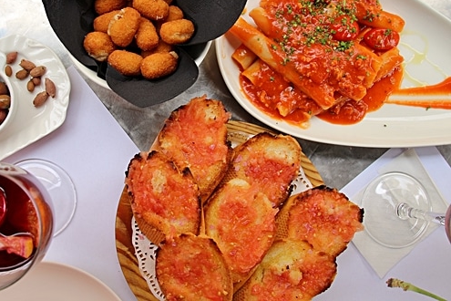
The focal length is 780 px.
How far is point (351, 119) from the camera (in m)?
0.80
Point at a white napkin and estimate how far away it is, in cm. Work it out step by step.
Location: (396, 254)
Edges: (374, 269), (420, 160)
Size in pixels = √((420 - 374)² + (269 - 160)²) = 118 px
Physical size ≈ 12.1 cm
Depth = focal length · physical size / size in pixels = 780 · 12.1 / 118 = 80.0 cm
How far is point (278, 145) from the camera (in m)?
0.75
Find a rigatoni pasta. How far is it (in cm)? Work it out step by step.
Location: (315, 47)
Edges: (239, 66), (403, 27)
Size in pixels = √((403 - 239)² + (66 - 27)²) = 169 px
Physical size ≈ 17.2 cm
Depth = focal length · physical size / size in pixels = 780 · 17.2 / 169 = 79.4 cm
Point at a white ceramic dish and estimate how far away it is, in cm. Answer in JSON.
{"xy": [92, 72], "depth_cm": 71.9}
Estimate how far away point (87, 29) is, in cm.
73.1
